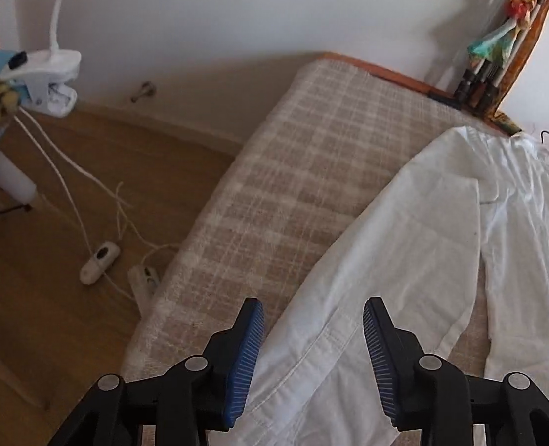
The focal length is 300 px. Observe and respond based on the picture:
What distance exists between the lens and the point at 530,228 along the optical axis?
0.241 m

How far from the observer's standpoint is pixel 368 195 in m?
0.266

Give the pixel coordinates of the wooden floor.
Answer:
[50, 319]

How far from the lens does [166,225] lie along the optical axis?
66.1 centimetres

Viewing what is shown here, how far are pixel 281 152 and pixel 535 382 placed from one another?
321 millimetres

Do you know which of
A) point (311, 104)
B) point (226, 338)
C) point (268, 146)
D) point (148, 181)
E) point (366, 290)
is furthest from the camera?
point (148, 181)

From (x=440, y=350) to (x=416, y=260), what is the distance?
0.077 metres

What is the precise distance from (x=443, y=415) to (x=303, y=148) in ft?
0.901

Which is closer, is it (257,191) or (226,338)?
(226,338)

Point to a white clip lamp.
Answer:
[50,82]

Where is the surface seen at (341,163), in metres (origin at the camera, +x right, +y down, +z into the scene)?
(0.065, -0.059, 0.290)

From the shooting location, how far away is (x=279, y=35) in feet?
1.759

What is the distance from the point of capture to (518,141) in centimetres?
38.4

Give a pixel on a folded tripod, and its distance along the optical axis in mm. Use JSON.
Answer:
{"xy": [494, 62], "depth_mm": 364}

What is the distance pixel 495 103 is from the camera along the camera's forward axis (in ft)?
1.376

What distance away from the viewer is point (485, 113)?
1.440 ft

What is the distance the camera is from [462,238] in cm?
23.2

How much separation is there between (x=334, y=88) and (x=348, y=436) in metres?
0.413

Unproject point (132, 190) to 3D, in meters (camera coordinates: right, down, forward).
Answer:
(-0.362, -0.082, 0.707)

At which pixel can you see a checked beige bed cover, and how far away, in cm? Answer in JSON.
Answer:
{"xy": [321, 156], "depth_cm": 29.3}

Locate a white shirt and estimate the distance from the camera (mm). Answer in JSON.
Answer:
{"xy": [544, 275], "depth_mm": 210}

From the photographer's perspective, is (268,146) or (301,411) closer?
(301,411)
